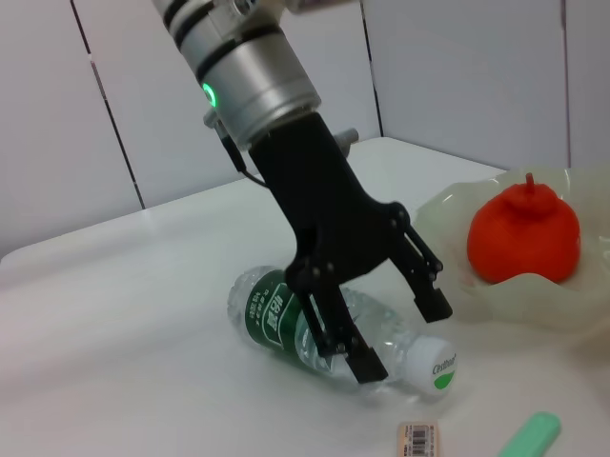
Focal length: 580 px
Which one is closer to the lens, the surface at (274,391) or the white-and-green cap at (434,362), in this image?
The white-and-green cap at (434,362).
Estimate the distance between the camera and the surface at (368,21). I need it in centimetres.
Approximately 87.1 centimetres.
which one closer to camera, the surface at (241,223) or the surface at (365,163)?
The surface at (241,223).
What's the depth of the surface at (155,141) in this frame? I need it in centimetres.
Approximately 81.3 centimetres.
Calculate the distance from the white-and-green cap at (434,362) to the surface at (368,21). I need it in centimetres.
Approximately 66.7 centimetres.
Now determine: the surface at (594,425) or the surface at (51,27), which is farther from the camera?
The surface at (51,27).
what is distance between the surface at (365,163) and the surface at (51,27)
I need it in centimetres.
Approximately 44.1 centimetres.
